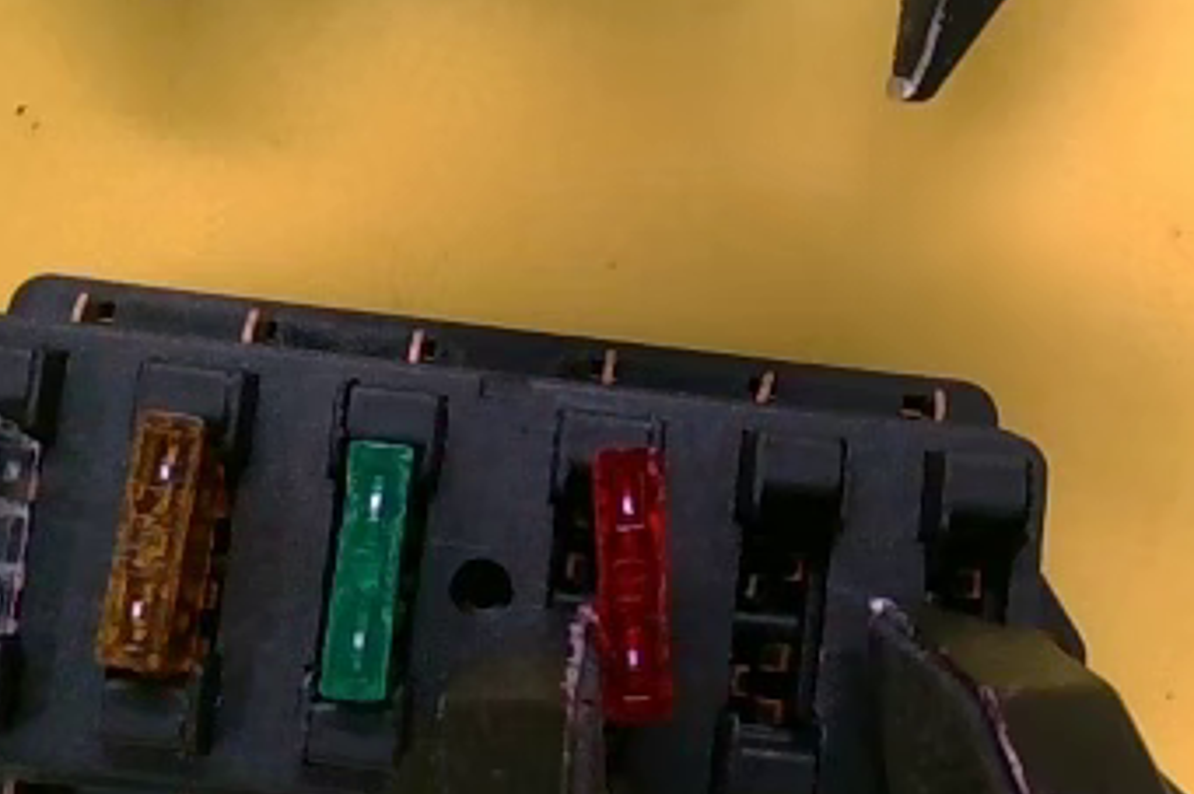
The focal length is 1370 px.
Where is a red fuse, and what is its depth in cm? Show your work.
Position in the image: (628, 578)
Endpoints: (632, 449), (632, 725)
Size in pixels = 725 - 449 = 276 px
Actual size: about 2.1 cm
Depth = focal length * actual size / size in pixels = 1370 * 2.1 / 276 = 10.4 cm
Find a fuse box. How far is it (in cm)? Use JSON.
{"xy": [61, 746], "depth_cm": 10.3}
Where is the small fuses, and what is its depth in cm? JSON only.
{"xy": [369, 571], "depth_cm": 10.2}
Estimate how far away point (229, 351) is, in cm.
10.9
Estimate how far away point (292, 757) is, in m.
0.104
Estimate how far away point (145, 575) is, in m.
0.100
